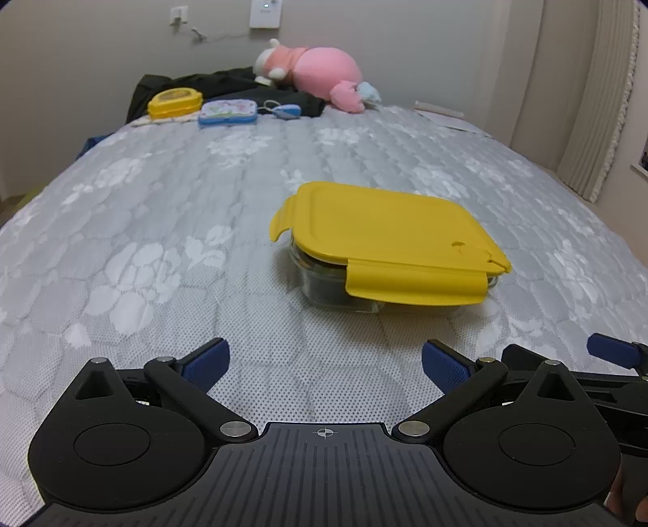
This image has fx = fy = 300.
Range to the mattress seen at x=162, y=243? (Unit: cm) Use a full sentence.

The mattress seen at x=162, y=243 lies at roughly 30.5 centimeters from the camera.

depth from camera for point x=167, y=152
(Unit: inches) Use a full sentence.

The distance between the lens and point x=167, y=152 is 20.4 inches.

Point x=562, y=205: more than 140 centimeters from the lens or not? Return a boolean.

false

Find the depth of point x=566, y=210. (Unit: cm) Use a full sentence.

From where the picture was taken, point x=566, y=210 is about 58.6 centimeters away.

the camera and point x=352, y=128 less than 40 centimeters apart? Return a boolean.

false

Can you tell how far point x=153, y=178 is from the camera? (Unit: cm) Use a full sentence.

The distance between the lens and point x=153, y=178 is 42.5 centimeters.

